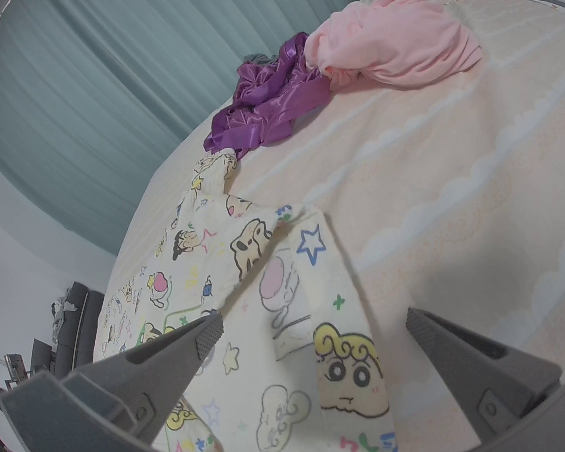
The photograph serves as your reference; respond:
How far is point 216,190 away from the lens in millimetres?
255

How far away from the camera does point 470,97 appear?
10.1 cm

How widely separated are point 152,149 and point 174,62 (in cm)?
64.4

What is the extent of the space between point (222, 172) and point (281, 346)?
0.23m

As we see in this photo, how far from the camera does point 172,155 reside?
101.8cm

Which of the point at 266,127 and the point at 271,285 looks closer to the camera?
the point at 271,285

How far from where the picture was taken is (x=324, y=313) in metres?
0.10

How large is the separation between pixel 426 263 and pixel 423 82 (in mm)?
188

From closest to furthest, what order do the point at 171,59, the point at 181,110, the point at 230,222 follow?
the point at 230,222
the point at 171,59
the point at 181,110

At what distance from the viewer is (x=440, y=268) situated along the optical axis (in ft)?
0.25

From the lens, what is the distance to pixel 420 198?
0.332 feet

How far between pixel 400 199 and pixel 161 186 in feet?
2.56

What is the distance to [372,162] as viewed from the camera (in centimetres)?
13.9

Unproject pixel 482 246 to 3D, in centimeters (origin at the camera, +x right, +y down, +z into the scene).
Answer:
(9.8, 1.1, 6.7)

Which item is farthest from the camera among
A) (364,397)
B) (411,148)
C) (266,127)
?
(266,127)

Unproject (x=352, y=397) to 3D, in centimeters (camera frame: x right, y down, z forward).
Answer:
(2.8, 7.7, 6.6)

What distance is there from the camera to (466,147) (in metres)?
0.09

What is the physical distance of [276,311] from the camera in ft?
0.40

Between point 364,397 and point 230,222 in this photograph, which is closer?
point 364,397

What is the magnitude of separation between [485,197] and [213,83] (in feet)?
4.94

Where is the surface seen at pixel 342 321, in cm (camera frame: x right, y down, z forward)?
(2.9, 4.8, 9.0)

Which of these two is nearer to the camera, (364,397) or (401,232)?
(364,397)

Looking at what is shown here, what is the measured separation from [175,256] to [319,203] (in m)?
0.20
